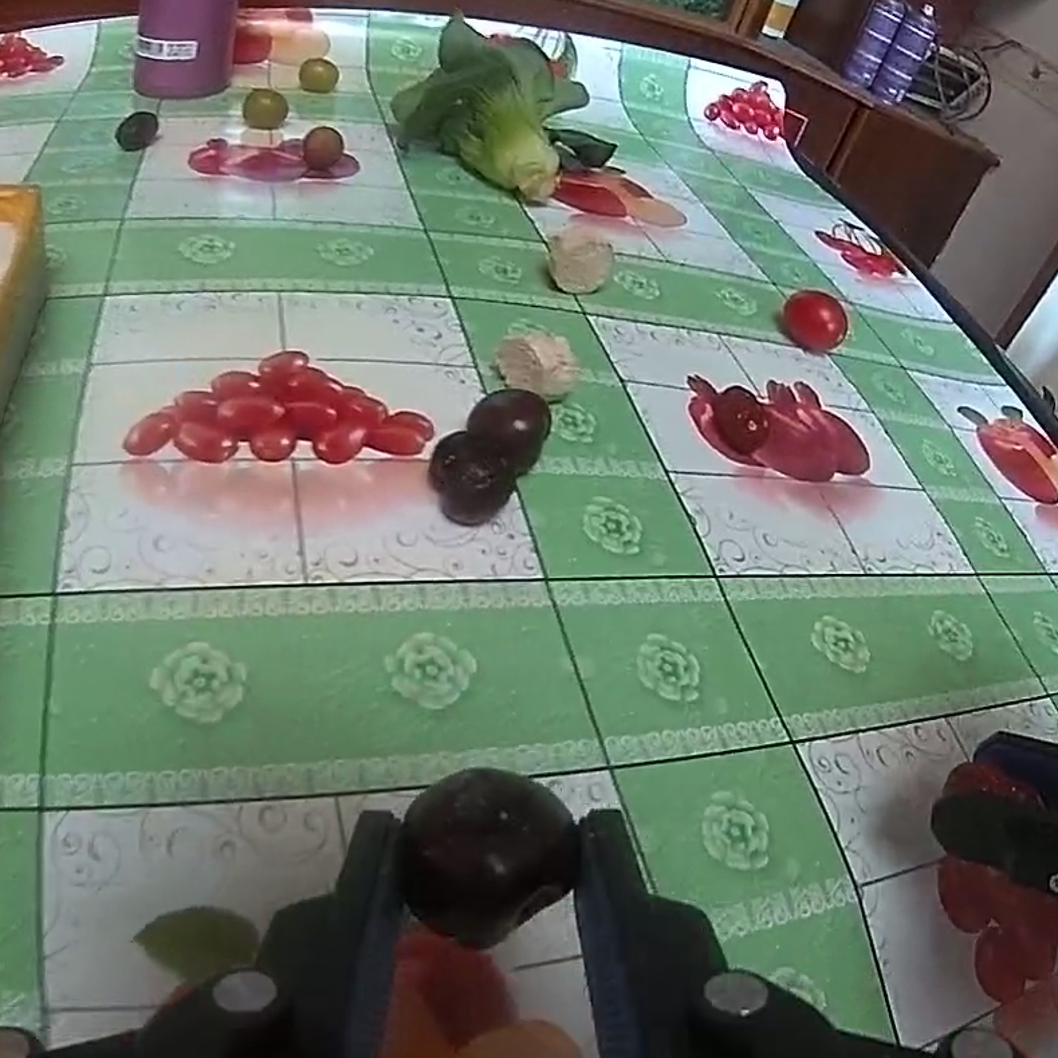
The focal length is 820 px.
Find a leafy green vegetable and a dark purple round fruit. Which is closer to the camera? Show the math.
Leafy green vegetable: pixel (486, 106), depth ≈ 36.8 cm
Dark purple round fruit: pixel (486, 838), depth ≈ 11.0 cm
Depths: 11.0 < 36.8
Closer to the camera: dark purple round fruit
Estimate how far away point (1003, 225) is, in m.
1.284
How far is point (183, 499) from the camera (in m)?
0.219
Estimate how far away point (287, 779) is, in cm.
17.9
